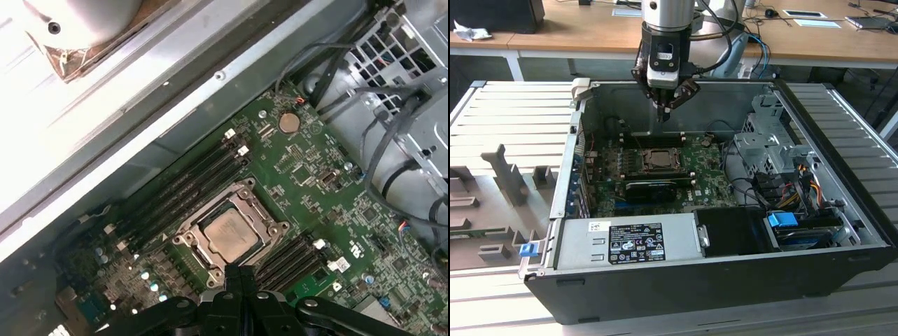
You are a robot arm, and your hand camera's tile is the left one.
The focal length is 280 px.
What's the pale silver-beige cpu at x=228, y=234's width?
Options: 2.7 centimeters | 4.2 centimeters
4.2 centimeters
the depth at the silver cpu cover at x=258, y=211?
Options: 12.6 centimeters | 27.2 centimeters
27.2 centimeters
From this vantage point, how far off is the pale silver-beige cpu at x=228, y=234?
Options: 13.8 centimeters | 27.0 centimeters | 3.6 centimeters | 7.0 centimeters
27.0 centimeters
